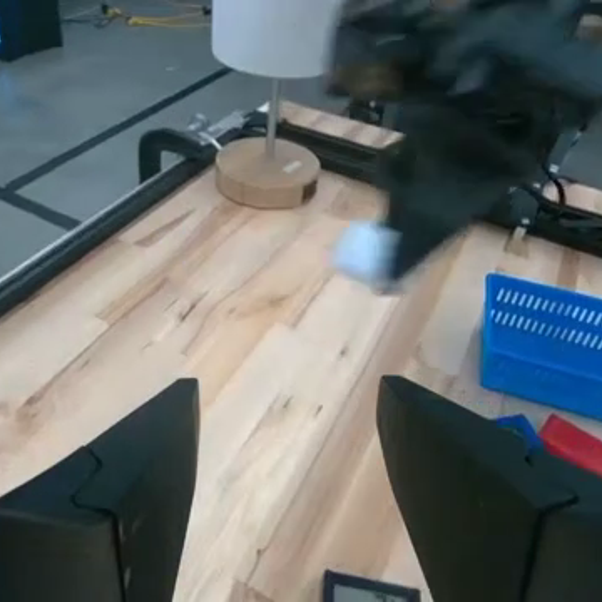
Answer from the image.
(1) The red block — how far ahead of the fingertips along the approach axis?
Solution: 27.8 centimeters
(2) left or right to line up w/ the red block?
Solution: Right
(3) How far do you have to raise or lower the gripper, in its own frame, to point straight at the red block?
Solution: Down 19.9 centimeters
